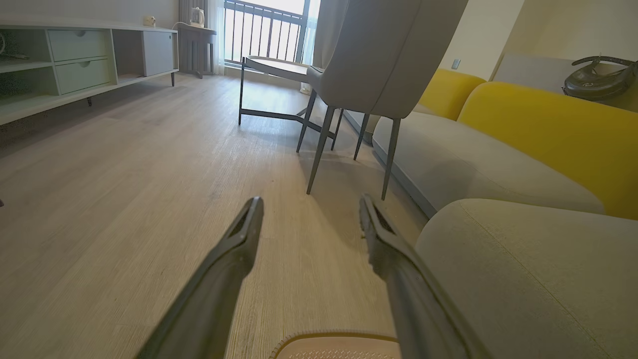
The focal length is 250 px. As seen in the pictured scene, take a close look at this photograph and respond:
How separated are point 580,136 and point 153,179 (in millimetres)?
1922

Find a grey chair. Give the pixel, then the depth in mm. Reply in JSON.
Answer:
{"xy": [368, 65], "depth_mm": 888}

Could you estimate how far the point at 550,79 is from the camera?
61.92 inches

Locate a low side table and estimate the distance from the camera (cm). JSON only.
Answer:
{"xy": [271, 67], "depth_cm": 147.3}

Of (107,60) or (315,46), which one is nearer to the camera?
(107,60)

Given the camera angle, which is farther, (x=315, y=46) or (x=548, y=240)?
(x=315, y=46)

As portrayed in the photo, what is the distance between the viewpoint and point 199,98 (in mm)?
2188

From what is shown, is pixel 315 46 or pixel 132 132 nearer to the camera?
pixel 132 132

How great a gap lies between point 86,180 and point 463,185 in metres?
1.447

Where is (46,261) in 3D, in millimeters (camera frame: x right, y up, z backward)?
(-711, -238, -598)

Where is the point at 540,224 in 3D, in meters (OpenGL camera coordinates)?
(0.501, -0.121, -0.530)

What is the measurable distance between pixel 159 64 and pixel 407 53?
6.753ft

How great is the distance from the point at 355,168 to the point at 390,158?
33.2 centimetres

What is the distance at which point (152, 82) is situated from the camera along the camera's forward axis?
244.7cm

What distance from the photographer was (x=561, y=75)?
4.949 feet

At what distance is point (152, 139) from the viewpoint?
4.333ft

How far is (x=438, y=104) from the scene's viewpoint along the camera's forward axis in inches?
81.28

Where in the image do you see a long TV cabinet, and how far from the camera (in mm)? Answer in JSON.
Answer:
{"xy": [75, 65], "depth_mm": 1191}

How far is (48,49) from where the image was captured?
3.382ft

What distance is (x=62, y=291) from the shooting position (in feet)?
1.779
